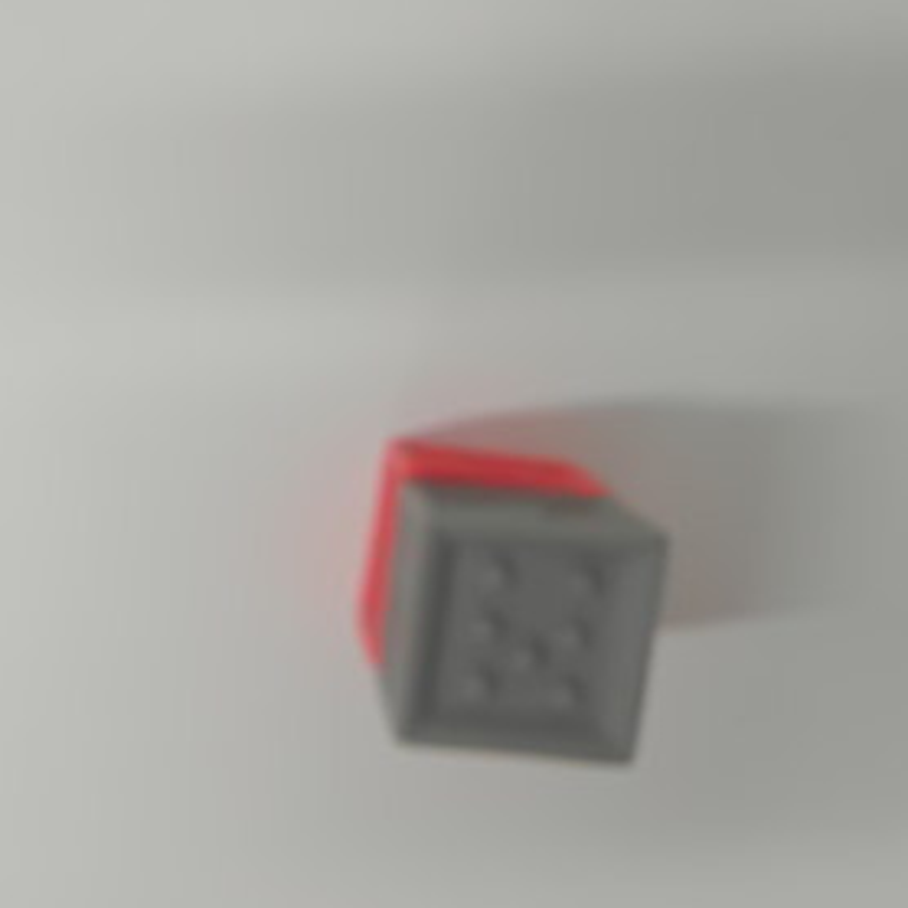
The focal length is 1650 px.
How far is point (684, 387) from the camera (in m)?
0.463
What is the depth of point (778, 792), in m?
0.490
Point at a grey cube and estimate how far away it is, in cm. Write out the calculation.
Position in the image: (524, 596)
Edge pixels: (389, 608), (653, 634)
Size in pixels = √((653 − 389)² + (634 − 608)²) = 265 px
Actual size ≈ 6.0 cm
Distance = focal length × actual size ÷ size in pixels = 1650 × 6.0 ÷ 265 = 37.4 cm
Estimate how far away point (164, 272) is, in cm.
45.2
